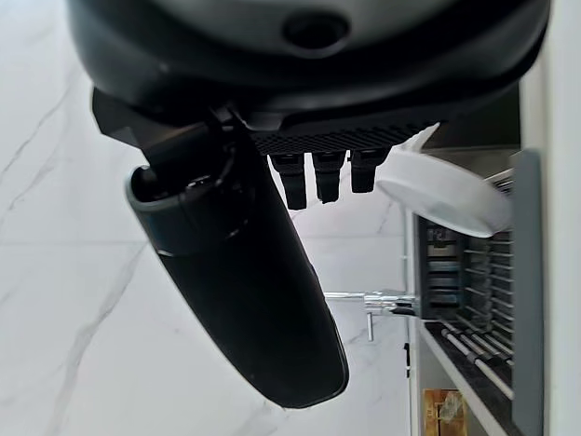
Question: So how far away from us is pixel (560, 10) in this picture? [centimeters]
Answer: 14.5

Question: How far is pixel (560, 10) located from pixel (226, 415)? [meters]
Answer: 0.825

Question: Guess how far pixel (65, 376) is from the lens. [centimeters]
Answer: 71.3

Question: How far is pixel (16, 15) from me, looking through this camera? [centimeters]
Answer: 78.8

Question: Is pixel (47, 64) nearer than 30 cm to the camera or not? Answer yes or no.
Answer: no

